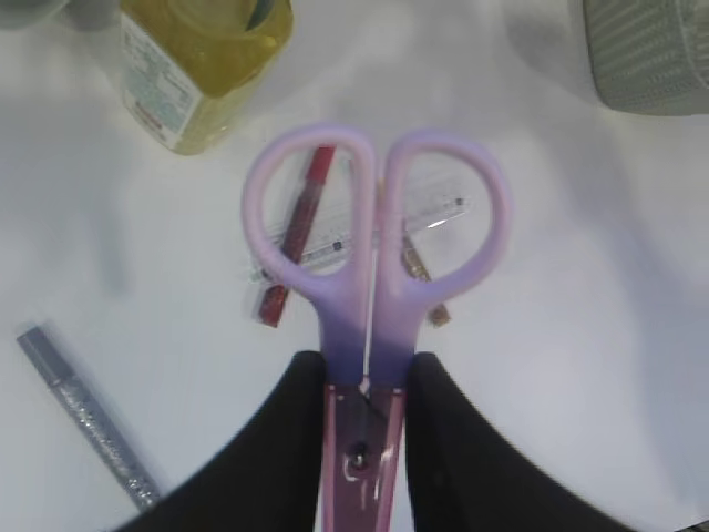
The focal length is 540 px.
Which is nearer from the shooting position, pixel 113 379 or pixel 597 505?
pixel 113 379

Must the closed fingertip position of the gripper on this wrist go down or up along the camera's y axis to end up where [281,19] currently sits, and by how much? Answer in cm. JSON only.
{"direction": "up", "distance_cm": 12.3}

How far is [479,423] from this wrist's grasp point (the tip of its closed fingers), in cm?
3.7

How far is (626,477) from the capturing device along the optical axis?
17.59 inches

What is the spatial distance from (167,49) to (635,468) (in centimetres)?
46.3

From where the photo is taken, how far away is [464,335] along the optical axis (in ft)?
1.311

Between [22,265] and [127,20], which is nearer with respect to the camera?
[127,20]

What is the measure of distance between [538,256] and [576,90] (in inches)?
5.67

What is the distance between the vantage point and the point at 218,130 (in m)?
0.304

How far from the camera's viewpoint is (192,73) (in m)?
0.212

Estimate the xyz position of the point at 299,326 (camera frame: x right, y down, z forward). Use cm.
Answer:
(-3.6, 5.1, 35.3)

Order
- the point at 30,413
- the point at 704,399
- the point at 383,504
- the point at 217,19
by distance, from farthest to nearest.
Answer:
the point at 704,399
the point at 30,413
the point at 217,19
the point at 383,504

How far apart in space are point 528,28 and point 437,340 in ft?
0.851

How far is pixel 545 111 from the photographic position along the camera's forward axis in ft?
1.443

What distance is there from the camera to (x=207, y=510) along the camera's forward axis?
65 mm

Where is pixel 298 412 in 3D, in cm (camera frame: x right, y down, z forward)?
(-0.9, 2.7, 9.1)

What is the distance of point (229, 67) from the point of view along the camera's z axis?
216 mm

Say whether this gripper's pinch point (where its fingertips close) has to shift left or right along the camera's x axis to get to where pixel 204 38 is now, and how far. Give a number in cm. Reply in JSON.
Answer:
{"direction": "left", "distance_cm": 5.8}

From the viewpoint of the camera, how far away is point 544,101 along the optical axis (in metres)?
0.440

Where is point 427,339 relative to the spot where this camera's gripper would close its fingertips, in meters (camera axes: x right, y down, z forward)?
(0.049, 0.034, 0.268)

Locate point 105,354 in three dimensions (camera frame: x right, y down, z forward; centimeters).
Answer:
(-14.1, 6.0, 31.0)

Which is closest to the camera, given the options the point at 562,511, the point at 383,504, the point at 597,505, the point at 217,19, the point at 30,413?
the point at 562,511

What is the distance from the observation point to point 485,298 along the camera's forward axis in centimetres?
40.8

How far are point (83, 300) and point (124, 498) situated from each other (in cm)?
11.4

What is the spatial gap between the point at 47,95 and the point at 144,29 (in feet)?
0.470

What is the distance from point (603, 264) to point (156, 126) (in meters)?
0.357

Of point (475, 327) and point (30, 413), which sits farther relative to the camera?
point (475, 327)
